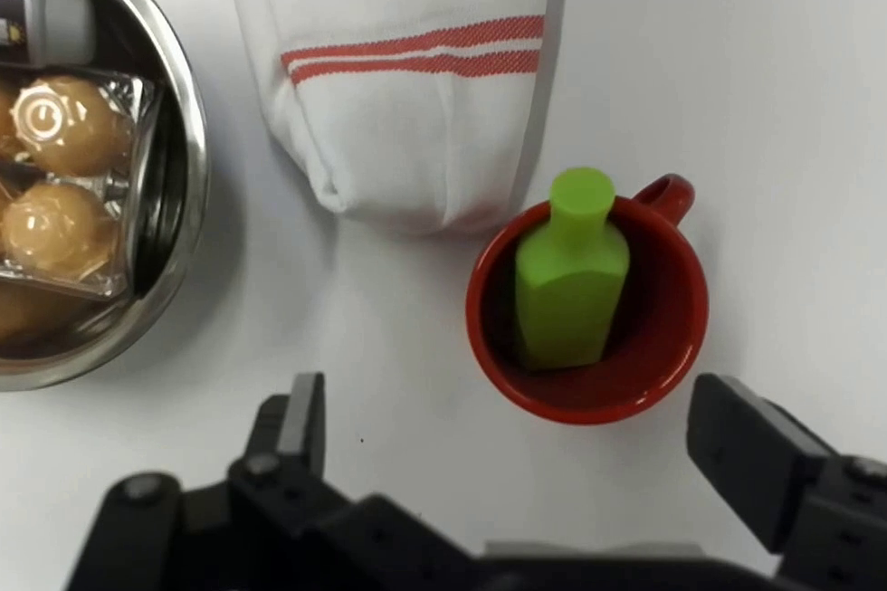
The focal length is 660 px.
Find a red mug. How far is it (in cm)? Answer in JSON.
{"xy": [654, 357], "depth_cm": 27.3}
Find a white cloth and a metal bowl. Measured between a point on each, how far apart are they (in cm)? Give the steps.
White cloth: pixel (405, 146), depth ≈ 28.2 cm
Metal bowl: pixel (197, 194), depth ≈ 28.3 cm
Gap across the image ≈ 9.1 cm
Depth gap = 28.3 - 28.2 = 0.1 cm
Straight-line distance = √(gap across the image² + depth gap²) = √(9.1² + 0.1²) = 9.1 cm
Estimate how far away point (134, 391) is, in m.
0.366
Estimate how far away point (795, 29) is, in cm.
30.8
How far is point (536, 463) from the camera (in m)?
0.352
